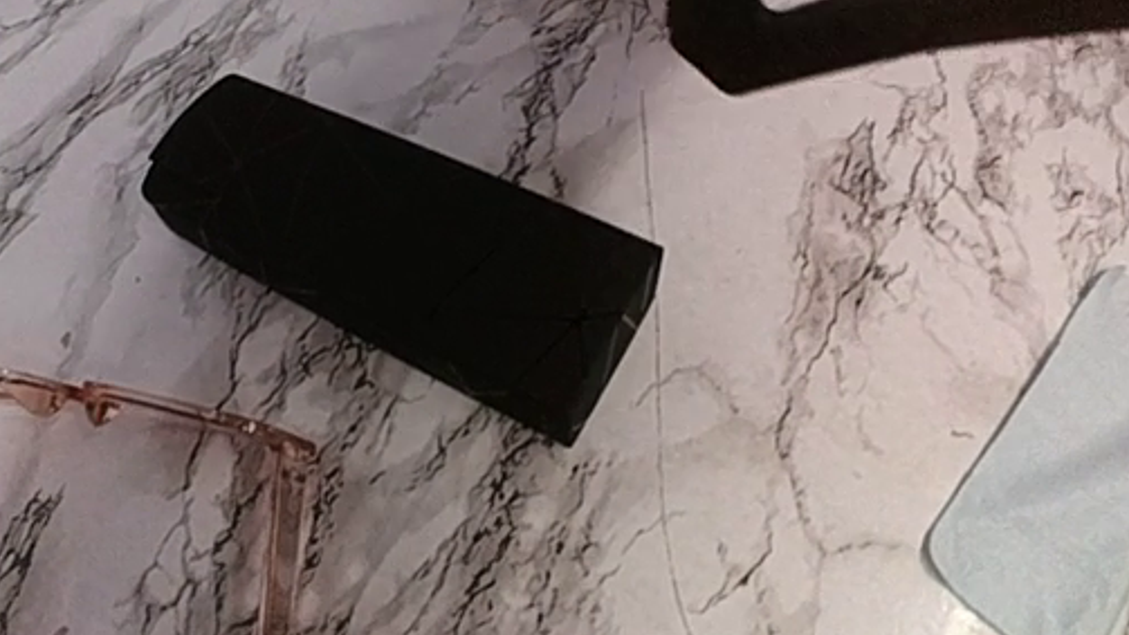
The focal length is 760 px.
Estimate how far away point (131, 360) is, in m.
0.23
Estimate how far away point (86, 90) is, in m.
0.29
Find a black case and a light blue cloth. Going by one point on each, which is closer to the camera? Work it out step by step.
Black case: pixel (501, 290), depth ≈ 19.9 cm
Light blue cloth: pixel (1040, 541), depth ≈ 17.8 cm
Depths: 17.8 < 19.9
Closer to the camera: light blue cloth
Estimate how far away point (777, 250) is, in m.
0.23
